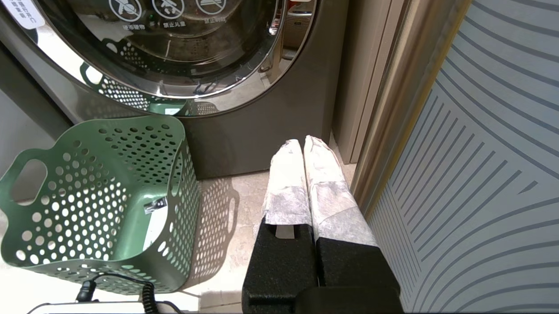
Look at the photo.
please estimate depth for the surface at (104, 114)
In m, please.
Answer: about 0.690 metres
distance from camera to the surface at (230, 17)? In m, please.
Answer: about 0.545 metres
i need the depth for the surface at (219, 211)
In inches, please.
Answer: about 34.6 inches
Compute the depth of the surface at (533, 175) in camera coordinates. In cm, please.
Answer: about 18.5 centimetres
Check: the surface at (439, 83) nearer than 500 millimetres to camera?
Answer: yes
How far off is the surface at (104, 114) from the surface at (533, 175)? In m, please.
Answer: about 0.779 metres
